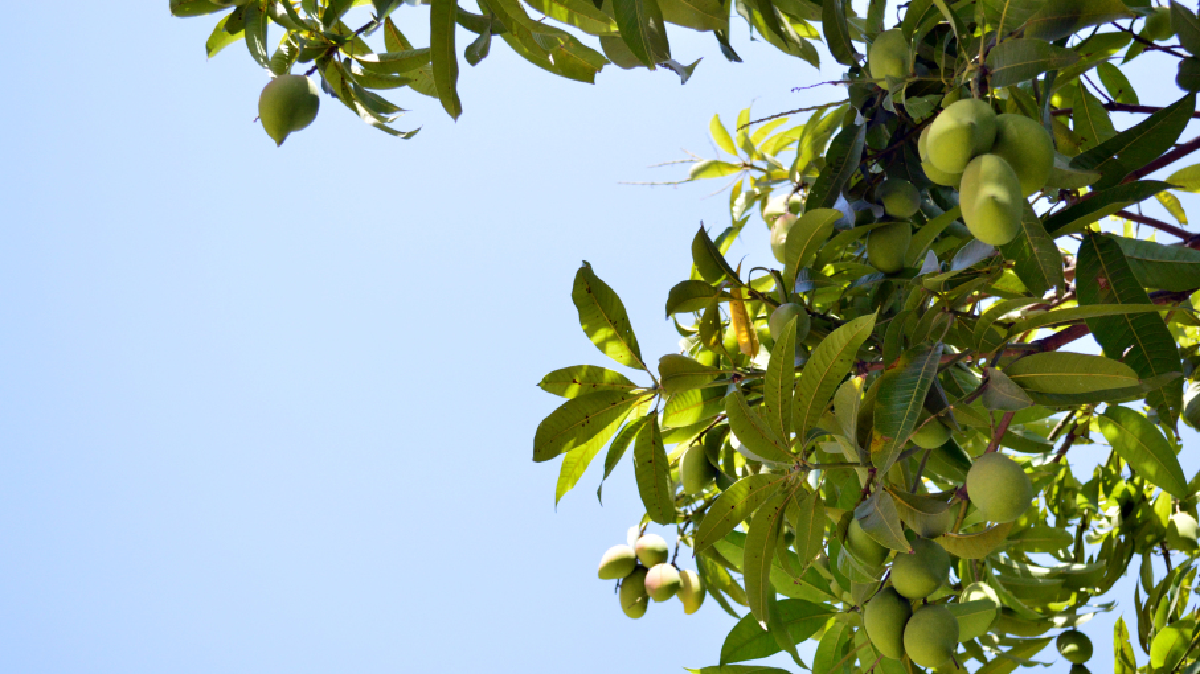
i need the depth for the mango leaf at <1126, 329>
about 1088 millimeters
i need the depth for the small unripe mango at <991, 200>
about 871 millimeters
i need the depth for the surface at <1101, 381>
about 1019 millimeters
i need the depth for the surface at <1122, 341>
about 1092 millimeters
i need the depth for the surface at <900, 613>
about 1183 millimeters
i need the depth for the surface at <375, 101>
about 1520 millimeters
